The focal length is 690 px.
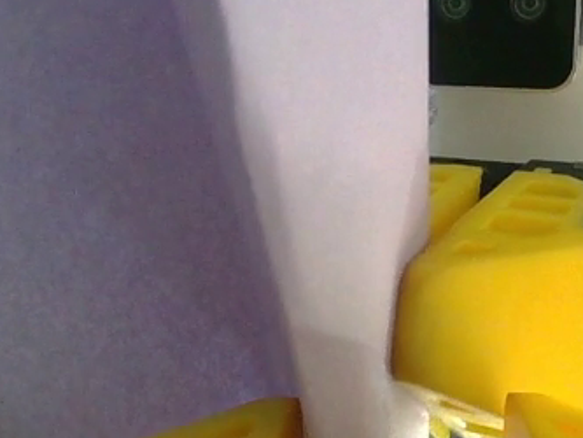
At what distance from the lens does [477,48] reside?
0.544 ft

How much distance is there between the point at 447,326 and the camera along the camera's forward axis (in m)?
0.091

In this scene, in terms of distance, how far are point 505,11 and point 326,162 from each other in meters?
0.104

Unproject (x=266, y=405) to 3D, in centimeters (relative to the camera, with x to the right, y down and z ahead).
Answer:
(-0.3, 2.3, 8.8)

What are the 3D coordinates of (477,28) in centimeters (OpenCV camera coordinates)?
(4.6, -4.7, 16.4)

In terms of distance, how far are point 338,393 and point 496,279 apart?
26 mm

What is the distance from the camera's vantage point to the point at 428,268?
91mm

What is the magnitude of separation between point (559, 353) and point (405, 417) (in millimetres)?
24

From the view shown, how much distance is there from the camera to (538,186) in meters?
0.124

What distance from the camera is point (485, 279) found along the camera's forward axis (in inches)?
3.60

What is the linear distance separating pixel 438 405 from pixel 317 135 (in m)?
0.047

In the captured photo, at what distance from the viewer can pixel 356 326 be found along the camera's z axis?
0.286ft

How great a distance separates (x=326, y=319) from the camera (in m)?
0.083

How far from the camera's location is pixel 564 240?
0.318ft

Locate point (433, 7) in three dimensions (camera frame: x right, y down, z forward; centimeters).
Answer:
(3.6, -5.3, 16.8)

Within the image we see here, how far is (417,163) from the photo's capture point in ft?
0.301
